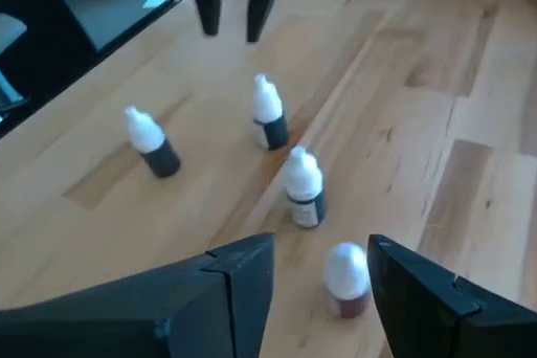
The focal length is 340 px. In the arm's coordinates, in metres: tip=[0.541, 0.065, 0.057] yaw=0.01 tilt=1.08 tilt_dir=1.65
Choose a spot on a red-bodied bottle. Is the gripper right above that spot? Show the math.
Red-bodied bottle: at (349, 277)
Going straight down, the gripper lands at: (331, 287)
Gap right in the picture ≈ 0.007 m
Gap up in the picture ≈ 0.001 m
Picture right, in the arm's axes = (cos(yaw), sin(yaw)) = (cos(0.01), sin(0.01)) = (1.000, 0.010)
Picture up, in the arm's axes = (-sin(yaw), cos(yaw)) = (-0.010, 1.000)
Move = gap right × picture right + gap up × picture up = 0.007 × (1.000, 0.010) + 0.001 × (-0.010, 1.000) = (0.007, 0.001) m
Goal = tip + move = (0.541, 0.065) + (0.007, 0.001) = (0.548, 0.066) m
Distance to move = √(0.007² + 0.001²) = 0.007 m
Lined up (within 0.02 m)? 0.007 < 0.02, so yes
